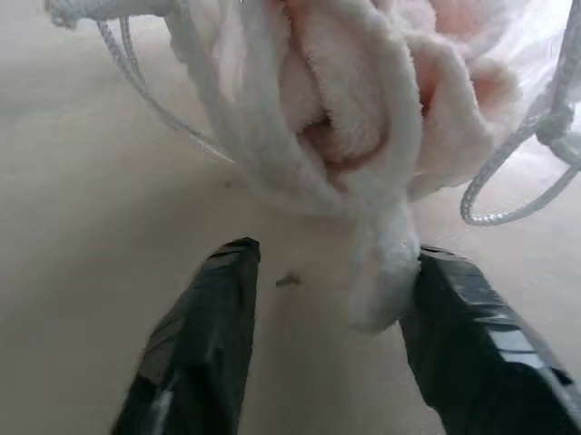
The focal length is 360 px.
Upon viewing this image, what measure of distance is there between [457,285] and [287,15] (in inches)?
2.57

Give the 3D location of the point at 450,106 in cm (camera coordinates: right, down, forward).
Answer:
(3.6, -2.5, 7.9)

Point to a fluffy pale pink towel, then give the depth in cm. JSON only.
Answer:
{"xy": [353, 108], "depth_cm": 7.7}

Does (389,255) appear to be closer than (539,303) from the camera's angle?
Yes

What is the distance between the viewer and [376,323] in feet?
0.242

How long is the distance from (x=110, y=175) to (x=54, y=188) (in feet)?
0.074

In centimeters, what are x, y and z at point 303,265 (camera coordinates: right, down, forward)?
(0.5, 1.4, 10.3)

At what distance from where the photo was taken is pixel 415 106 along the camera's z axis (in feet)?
0.240

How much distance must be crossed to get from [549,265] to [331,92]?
0.093 m

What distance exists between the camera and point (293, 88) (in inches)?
3.18

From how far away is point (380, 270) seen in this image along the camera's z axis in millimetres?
72

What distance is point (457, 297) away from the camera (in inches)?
2.54

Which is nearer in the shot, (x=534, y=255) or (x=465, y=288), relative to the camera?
(x=465, y=288)

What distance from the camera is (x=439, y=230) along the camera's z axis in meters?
0.117

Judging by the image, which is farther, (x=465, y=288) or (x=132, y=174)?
(x=132, y=174)

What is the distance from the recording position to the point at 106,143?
0.158m

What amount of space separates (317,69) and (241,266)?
0.046m

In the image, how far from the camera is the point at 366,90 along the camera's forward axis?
2.99 inches
